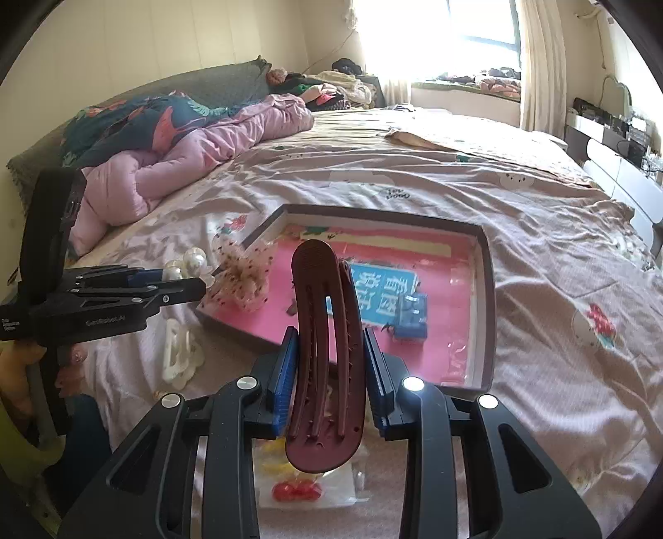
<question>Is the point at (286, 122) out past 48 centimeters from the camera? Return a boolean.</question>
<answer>True</answer>
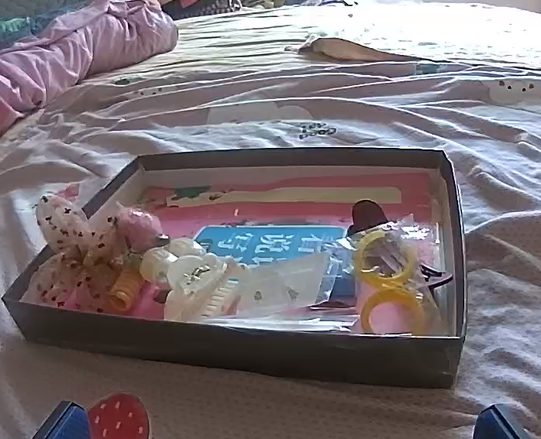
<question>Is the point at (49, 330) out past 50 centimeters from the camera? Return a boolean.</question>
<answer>False</answer>
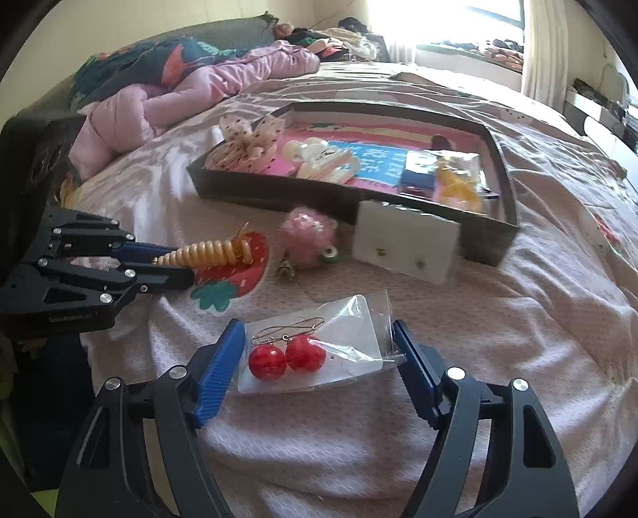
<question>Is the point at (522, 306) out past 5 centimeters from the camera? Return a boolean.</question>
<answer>True</answer>
